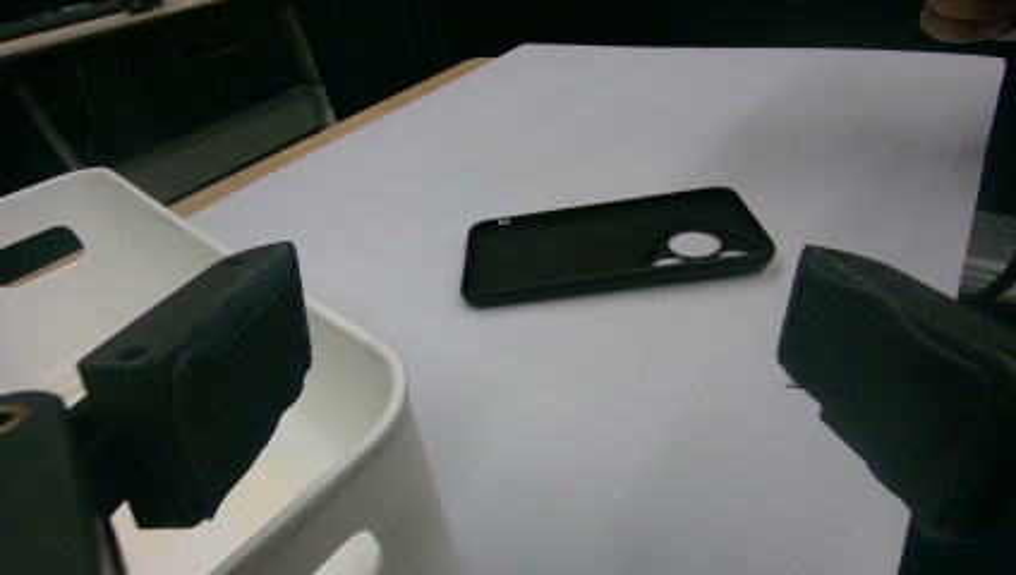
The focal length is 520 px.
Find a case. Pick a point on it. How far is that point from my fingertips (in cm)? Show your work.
Where the fingertips would meet: at (553, 297), depth ≈ 11.2 cm
Case: at (619, 245), depth ≈ 31.1 cm
Ahead = object depth - fingertip depth = 31.1 - 11.2 = 19.9 cm
Right of the fingertips ≈ 5.7 cm
Down from the fingertips ≈ -2.7 cm
Total distance = √(ahead² + right² + down²) = √(19.9² + 5.7² + (-2.7)²) = 20.9 cm
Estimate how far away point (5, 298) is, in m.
0.280
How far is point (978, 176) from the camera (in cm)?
31.6
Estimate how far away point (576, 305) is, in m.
0.279
